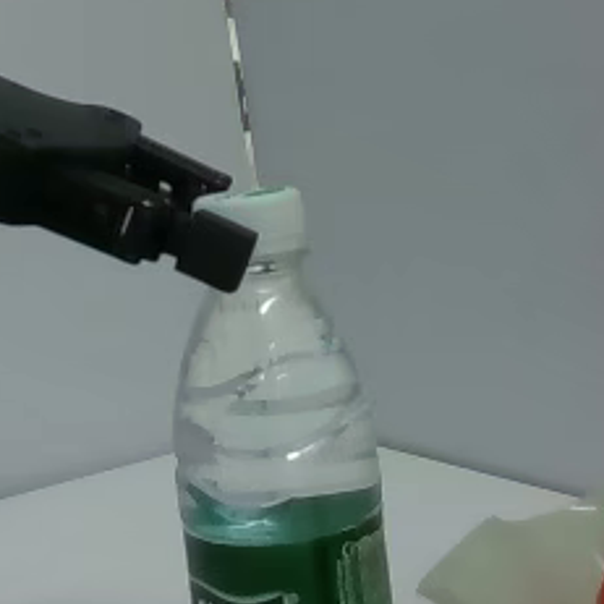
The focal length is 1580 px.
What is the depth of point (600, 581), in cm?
53.3
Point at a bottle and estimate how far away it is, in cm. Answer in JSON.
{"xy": [281, 485], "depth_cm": 44.3}
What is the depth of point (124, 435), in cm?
94.1
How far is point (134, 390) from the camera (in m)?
0.945
